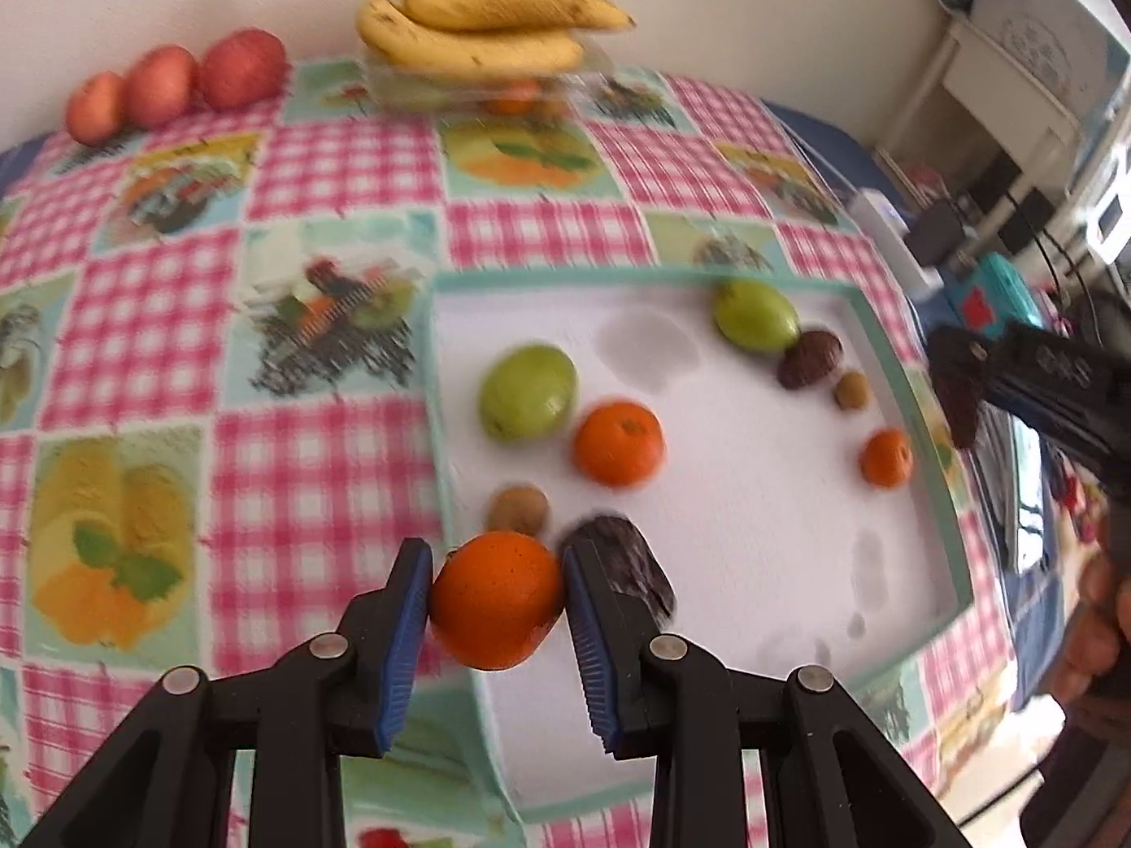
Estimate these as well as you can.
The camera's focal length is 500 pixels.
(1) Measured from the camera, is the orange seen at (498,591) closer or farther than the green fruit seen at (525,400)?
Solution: Closer.
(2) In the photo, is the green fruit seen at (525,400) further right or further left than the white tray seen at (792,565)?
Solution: Left.
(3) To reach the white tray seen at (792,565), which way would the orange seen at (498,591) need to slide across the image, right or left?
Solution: Right.
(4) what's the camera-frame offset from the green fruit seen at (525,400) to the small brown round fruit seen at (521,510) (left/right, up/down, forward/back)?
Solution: 2 mm to the left, 42 mm down, 7 mm back.
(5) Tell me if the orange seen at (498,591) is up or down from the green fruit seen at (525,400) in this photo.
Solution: Down.
